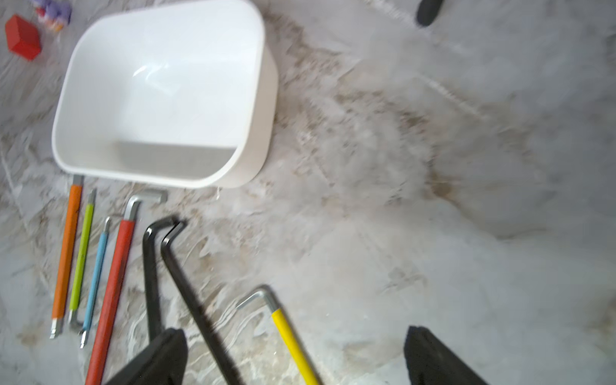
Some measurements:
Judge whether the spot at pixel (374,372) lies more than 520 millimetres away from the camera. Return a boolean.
False
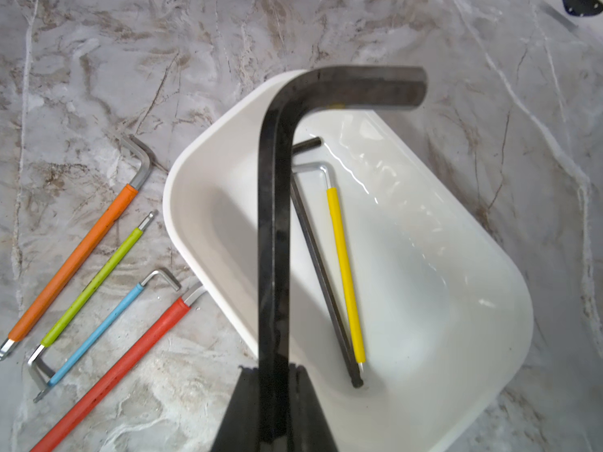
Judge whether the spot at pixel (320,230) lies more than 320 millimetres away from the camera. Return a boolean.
False
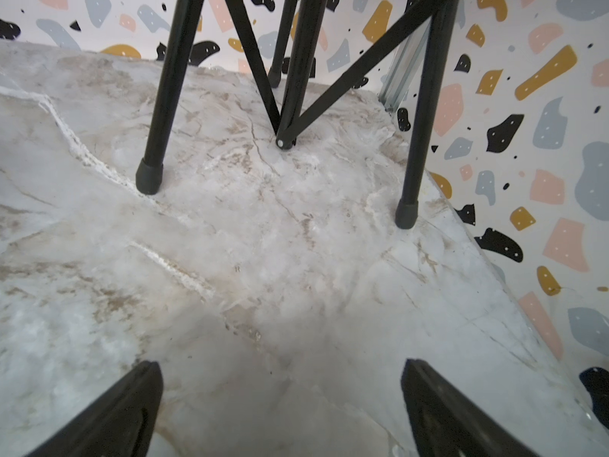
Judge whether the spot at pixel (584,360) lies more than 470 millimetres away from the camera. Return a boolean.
False
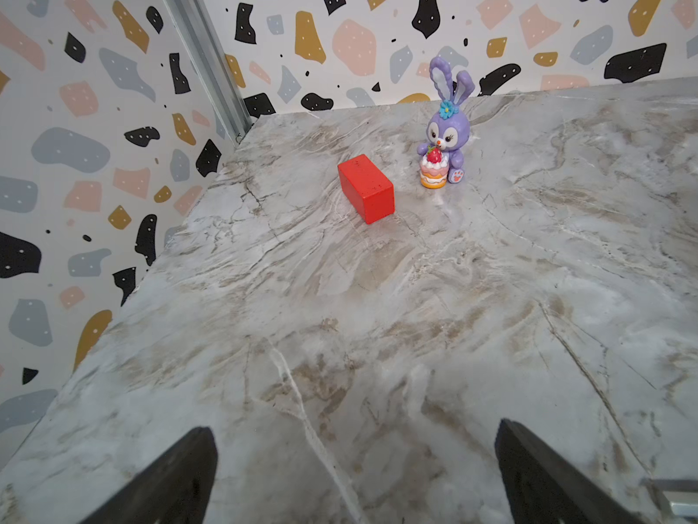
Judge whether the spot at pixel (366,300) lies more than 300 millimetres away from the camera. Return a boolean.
False
